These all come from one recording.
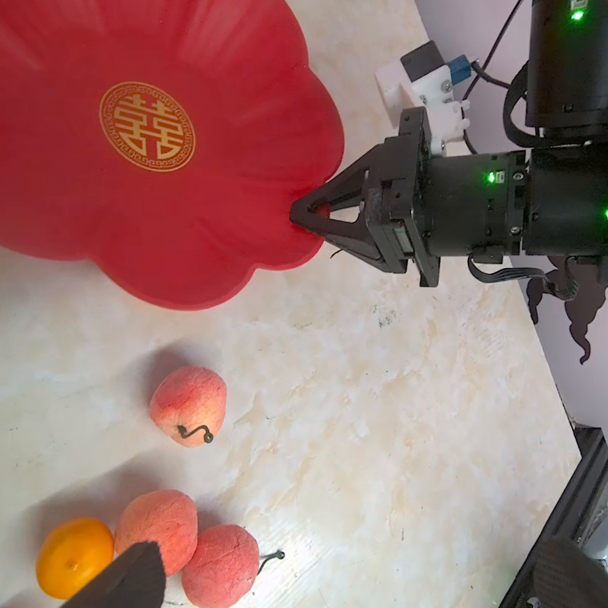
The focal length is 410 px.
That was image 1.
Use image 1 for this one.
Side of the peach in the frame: left.
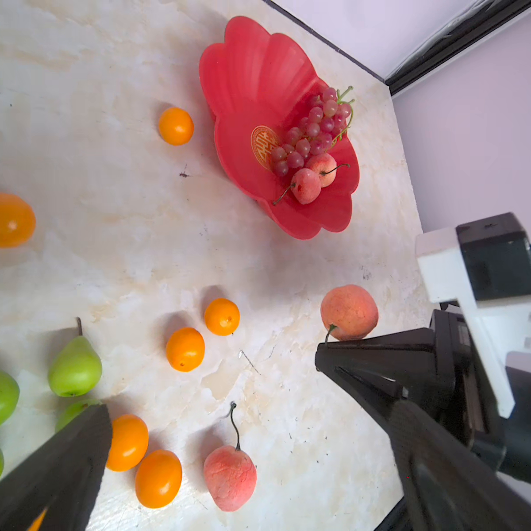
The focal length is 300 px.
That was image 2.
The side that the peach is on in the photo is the right.
